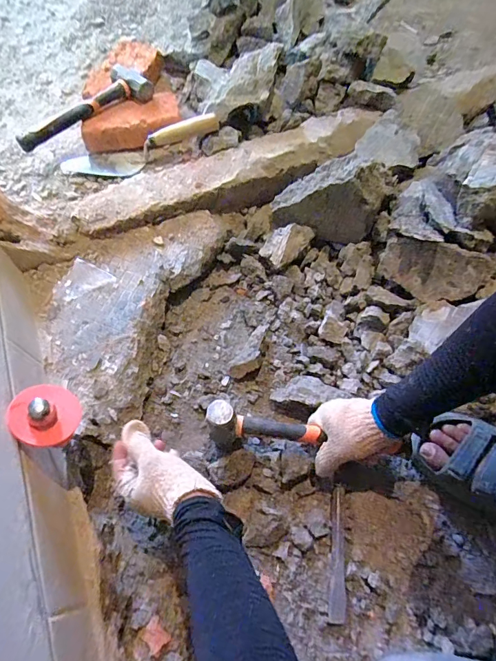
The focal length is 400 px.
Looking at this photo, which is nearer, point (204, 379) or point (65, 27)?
point (204, 379)

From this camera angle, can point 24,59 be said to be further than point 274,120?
Yes

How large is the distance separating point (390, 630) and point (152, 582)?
1.034 feet

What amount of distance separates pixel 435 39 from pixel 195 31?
60.8 cm

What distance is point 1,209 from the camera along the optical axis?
654mm

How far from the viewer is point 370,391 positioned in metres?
0.638

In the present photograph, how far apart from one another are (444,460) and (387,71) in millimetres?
768

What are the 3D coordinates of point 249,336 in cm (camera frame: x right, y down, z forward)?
(0.2, 1.0, 71.0)

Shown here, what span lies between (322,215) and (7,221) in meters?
0.530

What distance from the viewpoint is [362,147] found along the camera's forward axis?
0.772m

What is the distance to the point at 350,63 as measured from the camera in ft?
2.711

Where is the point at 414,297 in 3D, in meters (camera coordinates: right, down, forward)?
(0.274, -0.055, 0.663)

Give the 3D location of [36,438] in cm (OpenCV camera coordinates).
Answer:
(-24.0, 12.2, 45.8)

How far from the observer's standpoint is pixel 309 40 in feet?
2.939

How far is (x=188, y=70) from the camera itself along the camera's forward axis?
934 mm

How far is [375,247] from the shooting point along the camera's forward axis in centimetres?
73.9

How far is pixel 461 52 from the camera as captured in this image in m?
0.984

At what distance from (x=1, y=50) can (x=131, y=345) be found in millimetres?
969

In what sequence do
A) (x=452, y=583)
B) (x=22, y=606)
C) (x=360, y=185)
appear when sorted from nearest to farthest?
(x=22, y=606), (x=452, y=583), (x=360, y=185)

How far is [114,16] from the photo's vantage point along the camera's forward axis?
111.9cm

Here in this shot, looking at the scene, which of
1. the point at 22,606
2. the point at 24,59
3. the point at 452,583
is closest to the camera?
the point at 22,606

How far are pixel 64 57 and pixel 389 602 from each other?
132.9 cm

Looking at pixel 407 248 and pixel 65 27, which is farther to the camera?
pixel 65 27
